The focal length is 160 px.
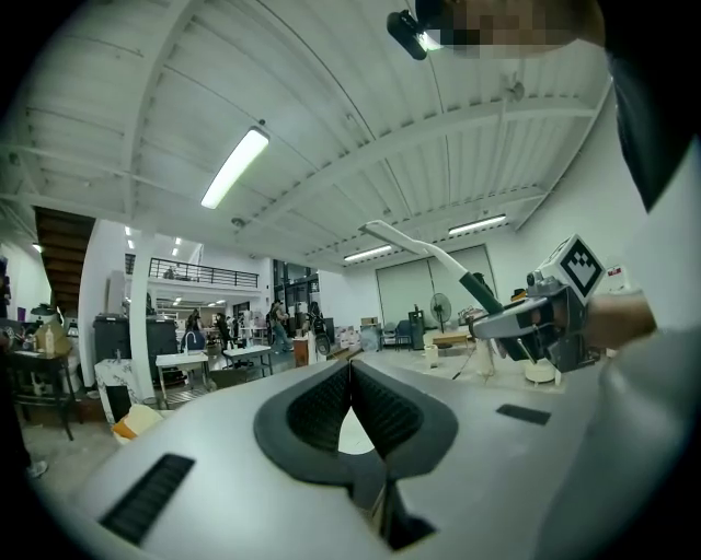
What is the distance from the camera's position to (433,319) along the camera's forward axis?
14.468 feet

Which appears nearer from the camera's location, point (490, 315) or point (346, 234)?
point (490, 315)

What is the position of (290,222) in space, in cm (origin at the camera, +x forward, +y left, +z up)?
(279.5, 106.0, 103.1)

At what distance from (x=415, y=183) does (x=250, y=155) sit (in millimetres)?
2082

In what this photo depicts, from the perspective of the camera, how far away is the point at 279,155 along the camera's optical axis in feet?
4.731

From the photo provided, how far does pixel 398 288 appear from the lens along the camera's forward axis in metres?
4.894

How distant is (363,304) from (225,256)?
529.1cm

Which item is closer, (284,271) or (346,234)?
(346,234)

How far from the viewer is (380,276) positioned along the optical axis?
514.6 cm

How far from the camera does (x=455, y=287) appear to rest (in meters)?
4.283

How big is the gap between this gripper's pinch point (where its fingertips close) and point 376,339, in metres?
4.951

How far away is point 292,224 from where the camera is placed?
288.7cm

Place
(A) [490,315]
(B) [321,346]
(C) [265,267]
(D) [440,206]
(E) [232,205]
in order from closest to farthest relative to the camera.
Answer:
(A) [490,315] → (E) [232,205] → (D) [440,206] → (B) [321,346] → (C) [265,267]

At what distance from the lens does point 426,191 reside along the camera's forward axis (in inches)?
90.12

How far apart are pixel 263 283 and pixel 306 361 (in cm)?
338.9

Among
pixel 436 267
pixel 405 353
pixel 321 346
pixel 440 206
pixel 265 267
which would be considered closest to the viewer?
pixel 440 206

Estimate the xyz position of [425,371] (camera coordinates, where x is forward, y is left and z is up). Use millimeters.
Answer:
(2708, -1413, -1718)

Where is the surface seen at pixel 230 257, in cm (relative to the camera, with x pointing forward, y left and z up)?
(527.8, 436.5, 81.4)

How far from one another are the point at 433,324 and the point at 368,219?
3.467 metres

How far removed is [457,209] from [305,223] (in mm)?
2884

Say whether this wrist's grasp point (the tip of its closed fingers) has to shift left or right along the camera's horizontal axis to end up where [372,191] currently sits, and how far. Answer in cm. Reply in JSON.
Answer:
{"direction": "right", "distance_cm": 33.1}

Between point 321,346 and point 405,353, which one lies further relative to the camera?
point 405,353

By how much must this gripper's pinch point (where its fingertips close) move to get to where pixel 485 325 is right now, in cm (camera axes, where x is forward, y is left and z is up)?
(5.8, -16.0, -0.3)

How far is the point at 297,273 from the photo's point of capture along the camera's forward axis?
5.802m

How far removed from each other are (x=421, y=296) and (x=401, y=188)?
10.855 feet

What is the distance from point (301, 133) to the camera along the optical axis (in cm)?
124.3

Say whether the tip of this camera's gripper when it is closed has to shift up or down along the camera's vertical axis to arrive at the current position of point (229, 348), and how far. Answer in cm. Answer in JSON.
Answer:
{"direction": "down", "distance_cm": 110.1}
